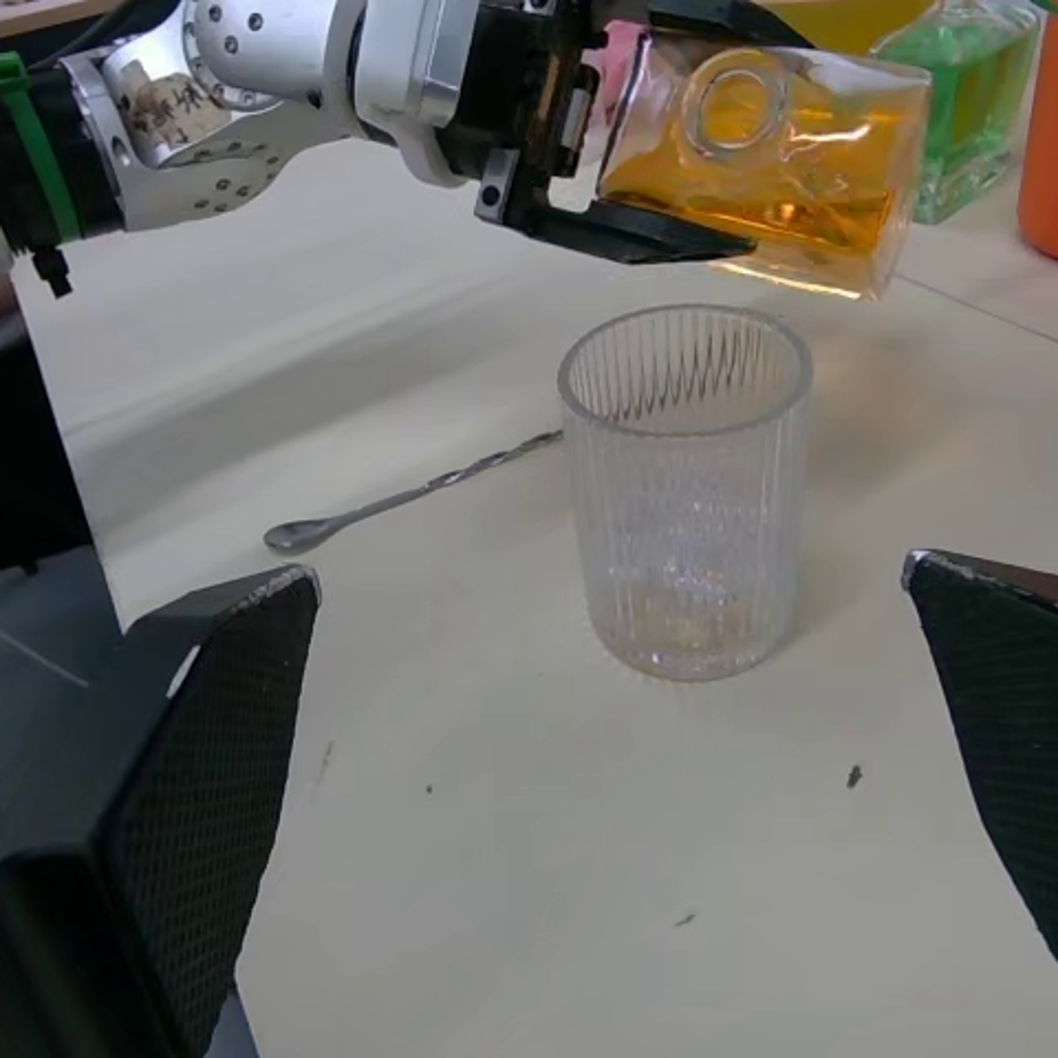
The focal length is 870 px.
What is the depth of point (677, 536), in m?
0.23
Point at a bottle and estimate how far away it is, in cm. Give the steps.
Pixel: (787, 148)
Edge pixels: (618, 126), (915, 192)
Span in pixels = sqrt((915 - 618)**2 + (192 - 126)**2) = 304 px
True span ~ 9.1 cm
Distance from the camera = focal length * true span / span in pixels = 870 * 9.1 / 304 = 26.0 cm
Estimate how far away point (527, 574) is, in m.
0.31
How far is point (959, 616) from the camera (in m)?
0.09
